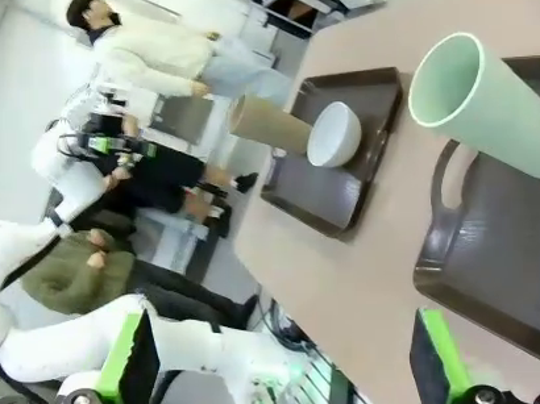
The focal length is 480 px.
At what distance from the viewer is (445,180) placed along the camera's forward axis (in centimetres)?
56.9

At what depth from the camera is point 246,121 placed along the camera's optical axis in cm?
88.3

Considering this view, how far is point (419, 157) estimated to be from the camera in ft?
2.061

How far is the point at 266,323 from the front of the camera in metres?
1.125

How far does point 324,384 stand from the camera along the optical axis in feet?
2.945

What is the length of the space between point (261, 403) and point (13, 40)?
175.01 inches

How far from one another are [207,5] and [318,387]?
14.677ft

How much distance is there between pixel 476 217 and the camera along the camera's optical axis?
19.45 inches

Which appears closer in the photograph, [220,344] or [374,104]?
[374,104]

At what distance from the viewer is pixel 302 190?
0.920 metres

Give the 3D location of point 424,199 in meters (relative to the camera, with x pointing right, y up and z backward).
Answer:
(0.198, 0.002, -0.592)

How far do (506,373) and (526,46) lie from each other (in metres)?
0.366

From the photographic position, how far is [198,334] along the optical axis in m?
0.955

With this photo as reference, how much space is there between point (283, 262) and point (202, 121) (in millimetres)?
4468

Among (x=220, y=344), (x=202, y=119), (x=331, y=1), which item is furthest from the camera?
(x=202, y=119)

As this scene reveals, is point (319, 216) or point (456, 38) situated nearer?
point (456, 38)

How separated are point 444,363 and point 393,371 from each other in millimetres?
482

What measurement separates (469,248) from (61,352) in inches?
31.32

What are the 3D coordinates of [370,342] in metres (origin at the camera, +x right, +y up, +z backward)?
(0.132, -0.186, -0.602)

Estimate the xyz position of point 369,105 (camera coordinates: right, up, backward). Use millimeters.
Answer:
(168, 161, -784)

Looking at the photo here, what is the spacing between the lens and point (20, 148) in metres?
4.245

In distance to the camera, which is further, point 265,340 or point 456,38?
point 265,340

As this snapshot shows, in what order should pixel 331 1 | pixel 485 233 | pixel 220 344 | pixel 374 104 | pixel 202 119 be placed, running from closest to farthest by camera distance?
1. pixel 485 233
2. pixel 374 104
3. pixel 220 344
4. pixel 331 1
5. pixel 202 119
